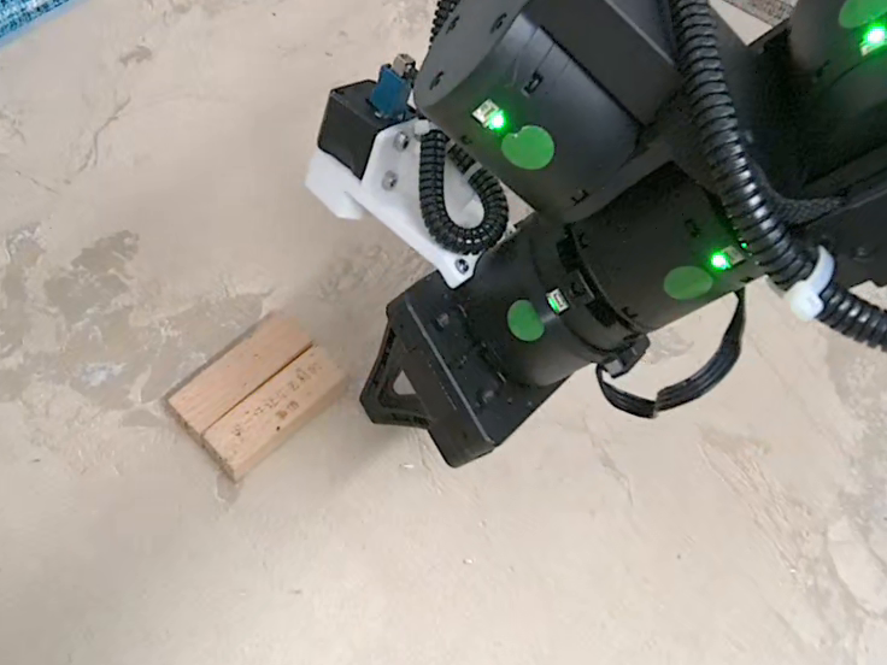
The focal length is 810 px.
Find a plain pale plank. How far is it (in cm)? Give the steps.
Pixel: (278, 341)
Edges: (180, 419), (297, 324)
Span in the image = sqrt((297 - 180)^2 + (419 - 324)^2) = 151 px
True span ≈ 7.5 cm
Distance = focal length * true span / span in the image = 810 * 7.5 / 151 = 40.2 cm
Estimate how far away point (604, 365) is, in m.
0.308
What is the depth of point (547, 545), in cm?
38.8
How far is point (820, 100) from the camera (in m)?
0.218
